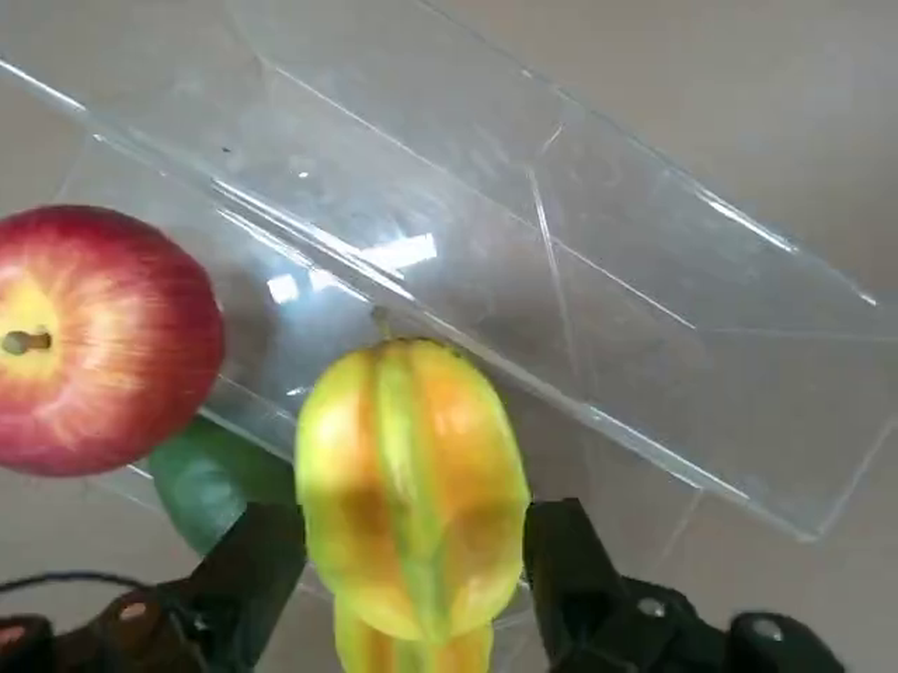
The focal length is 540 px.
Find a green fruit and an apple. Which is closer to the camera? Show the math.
Green fruit: pixel (206, 470), depth: about 22.5 cm
Apple: pixel (114, 332), depth: about 14.2 cm
Comparison: 14.2 < 22.5
Closer: apple
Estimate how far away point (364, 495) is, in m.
0.162
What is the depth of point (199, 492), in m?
0.224
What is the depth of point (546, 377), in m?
0.315
